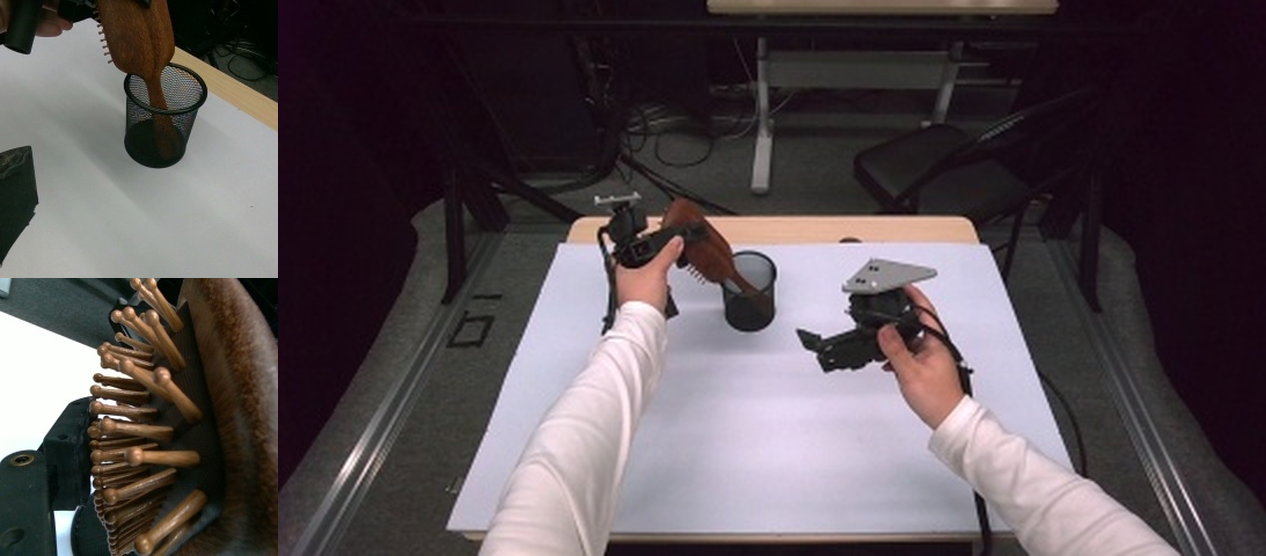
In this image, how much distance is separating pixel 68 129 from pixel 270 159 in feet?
0.907

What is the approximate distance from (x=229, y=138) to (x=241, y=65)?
151.0 centimetres

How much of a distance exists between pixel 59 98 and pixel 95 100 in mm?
56

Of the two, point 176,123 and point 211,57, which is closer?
point 176,123

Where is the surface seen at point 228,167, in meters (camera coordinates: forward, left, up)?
(0.325, -0.115, -0.036)

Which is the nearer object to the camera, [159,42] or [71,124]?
[159,42]

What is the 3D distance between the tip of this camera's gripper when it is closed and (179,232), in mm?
181

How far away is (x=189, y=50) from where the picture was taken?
5.432 ft

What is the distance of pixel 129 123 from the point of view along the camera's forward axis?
29.1 cm

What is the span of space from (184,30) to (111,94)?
139.5 centimetres

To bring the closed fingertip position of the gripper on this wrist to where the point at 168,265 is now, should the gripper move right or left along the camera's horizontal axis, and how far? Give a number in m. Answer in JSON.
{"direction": "right", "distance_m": 0.021}

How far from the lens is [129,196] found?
288 mm

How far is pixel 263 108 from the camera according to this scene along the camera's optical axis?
44.2cm

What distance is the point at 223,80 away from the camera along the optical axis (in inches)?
19.21

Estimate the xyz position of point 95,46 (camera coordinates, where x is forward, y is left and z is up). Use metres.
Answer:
(0.497, 0.086, 0.183)

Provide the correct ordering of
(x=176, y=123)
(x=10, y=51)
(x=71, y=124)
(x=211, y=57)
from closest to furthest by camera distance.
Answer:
1. (x=176, y=123)
2. (x=71, y=124)
3. (x=10, y=51)
4. (x=211, y=57)

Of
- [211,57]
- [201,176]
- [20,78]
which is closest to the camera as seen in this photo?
[201,176]

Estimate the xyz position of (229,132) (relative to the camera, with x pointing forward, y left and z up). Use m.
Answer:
(0.366, -0.132, 0.009)

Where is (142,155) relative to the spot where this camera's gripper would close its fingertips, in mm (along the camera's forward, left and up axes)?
(194, 2, -14)

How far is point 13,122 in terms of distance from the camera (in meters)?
0.350

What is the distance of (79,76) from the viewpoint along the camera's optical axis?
1.403 ft

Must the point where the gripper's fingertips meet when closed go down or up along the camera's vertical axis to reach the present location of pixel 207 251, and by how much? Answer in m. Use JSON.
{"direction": "down", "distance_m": 0.107}

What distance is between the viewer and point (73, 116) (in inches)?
14.42

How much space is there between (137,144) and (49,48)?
0.310 m

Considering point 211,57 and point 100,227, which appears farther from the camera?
point 211,57

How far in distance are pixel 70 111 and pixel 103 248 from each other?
205 mm

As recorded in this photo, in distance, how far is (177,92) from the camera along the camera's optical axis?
1.039 feet
